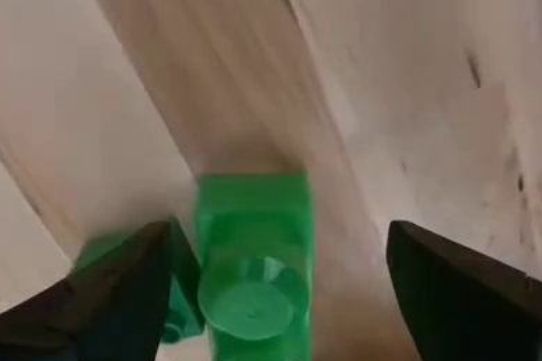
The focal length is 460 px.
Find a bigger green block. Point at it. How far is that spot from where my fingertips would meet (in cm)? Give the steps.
Where the fingertips would meet: pixel (286, 239), depth ≈ 10.9 cm
Bigger green block: pixel (255, 266), depth ≈ 10.8 cm
Forward = object depth - fingertip depth = 10.8 - 10.9 = -0.1 cm
Right of the fingertips ≈ -0.7 cm
Down from the fingertips ≈ 0.6 cm
Distance = √(forward² + right² + down²) = √((-0.1)² + (-0.7)² + 0.6²) = 0.9 cm
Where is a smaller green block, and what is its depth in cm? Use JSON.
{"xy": [184, 298], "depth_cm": 13.9}
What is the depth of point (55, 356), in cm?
5.3
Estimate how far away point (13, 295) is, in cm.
16.2
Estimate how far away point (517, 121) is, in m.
0.121
